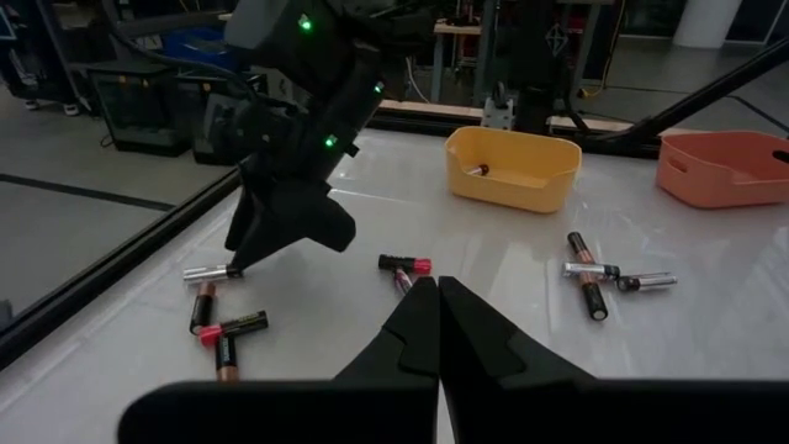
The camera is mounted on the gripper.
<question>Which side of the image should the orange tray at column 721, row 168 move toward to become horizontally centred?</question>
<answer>Left</answer>
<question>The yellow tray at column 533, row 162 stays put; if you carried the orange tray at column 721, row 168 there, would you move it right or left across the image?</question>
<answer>Left</answer>
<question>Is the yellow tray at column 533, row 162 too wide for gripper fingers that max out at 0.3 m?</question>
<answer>No</answer>
